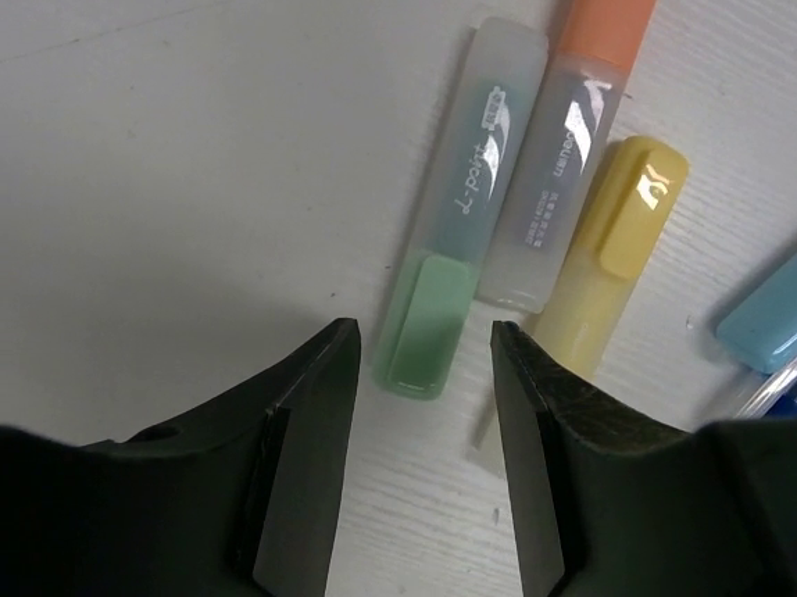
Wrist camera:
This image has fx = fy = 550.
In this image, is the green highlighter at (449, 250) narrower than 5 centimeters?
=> yes
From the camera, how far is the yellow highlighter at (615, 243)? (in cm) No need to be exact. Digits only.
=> 17
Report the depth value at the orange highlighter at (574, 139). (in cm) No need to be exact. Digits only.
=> 17
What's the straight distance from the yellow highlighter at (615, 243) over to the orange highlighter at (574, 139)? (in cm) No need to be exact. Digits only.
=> 3
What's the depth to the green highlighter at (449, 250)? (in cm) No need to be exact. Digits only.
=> 17
